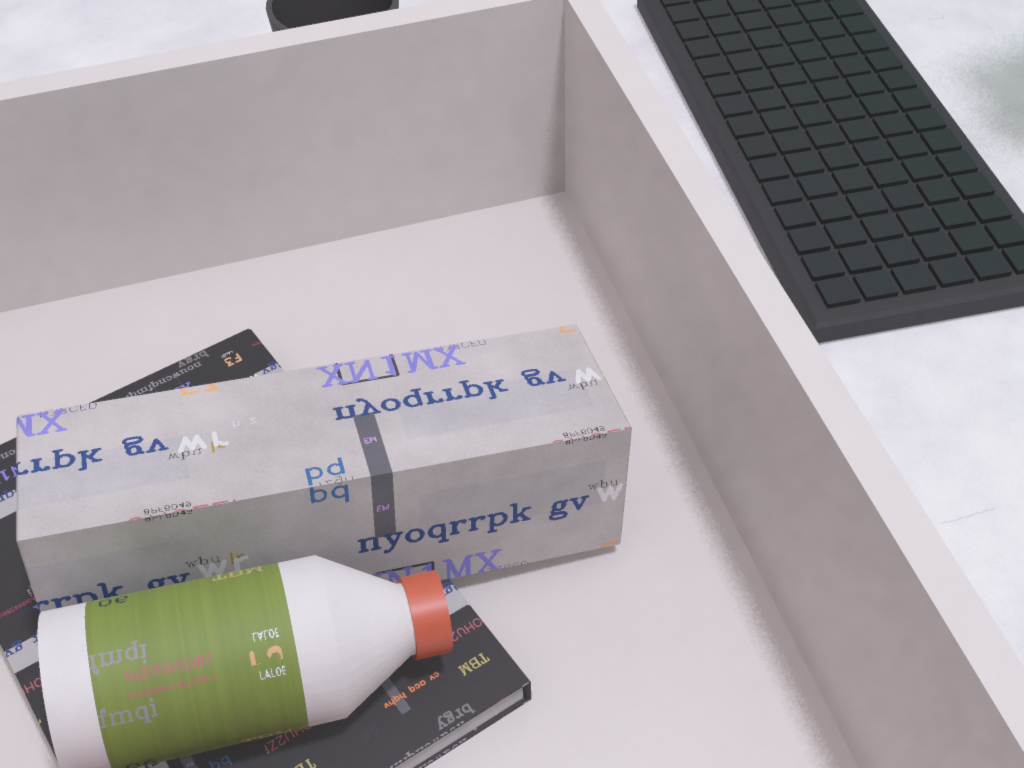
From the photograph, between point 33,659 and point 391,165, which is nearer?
point 33,659

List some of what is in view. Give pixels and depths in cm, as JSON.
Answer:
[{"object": "keyboard", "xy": [843, 163], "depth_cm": 68.7}]

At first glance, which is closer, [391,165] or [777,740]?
[777,740]

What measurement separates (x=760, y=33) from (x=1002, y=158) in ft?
0.512

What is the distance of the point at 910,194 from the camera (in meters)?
0.669

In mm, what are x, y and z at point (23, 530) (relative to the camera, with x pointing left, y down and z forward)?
(166, 50, 451)

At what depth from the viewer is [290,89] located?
1.998 ft

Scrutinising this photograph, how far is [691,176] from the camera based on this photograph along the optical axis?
20.54 inches

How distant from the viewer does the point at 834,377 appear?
0.447 meters

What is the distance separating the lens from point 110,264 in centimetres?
65.0

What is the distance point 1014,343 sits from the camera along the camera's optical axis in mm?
620

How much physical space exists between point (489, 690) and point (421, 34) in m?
0.301

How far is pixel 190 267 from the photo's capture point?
666 mm

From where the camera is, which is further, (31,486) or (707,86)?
(707,86)

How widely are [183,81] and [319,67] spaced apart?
2.41 inches

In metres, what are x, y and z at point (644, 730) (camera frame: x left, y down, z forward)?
(-0.049, 0.128, 0.489)

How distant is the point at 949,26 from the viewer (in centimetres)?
79.9

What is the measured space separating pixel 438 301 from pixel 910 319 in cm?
22.5
